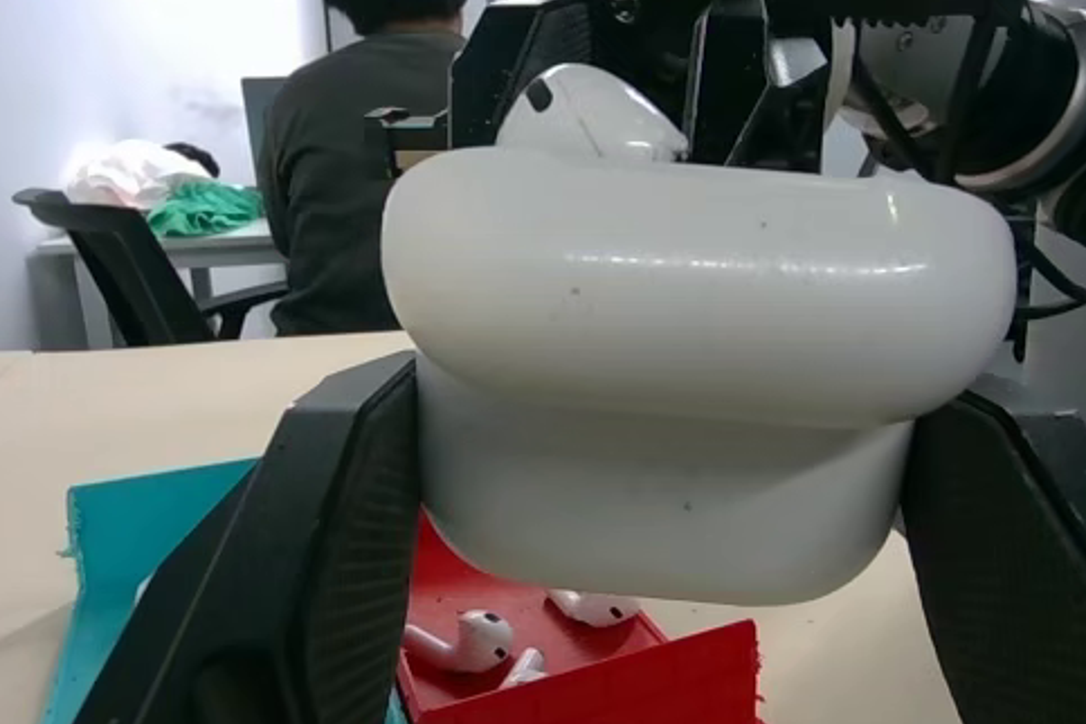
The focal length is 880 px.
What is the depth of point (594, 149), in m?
0.098
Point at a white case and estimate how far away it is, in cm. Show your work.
Location: (695, 369)
Edge pixels: (418, 358), (945, 402)
Size in pixels = √((945 - 418)² + (402 - 358)²) = 529 px
True size ≈ 4.7 cm
Depth = focal length × true size / size in pixels = 880 × 4.7 / 529 = 7.8 cm
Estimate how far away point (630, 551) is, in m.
0.089
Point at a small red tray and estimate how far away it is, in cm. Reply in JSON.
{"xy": [599, 716], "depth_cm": 18.3}
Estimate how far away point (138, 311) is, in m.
0.974
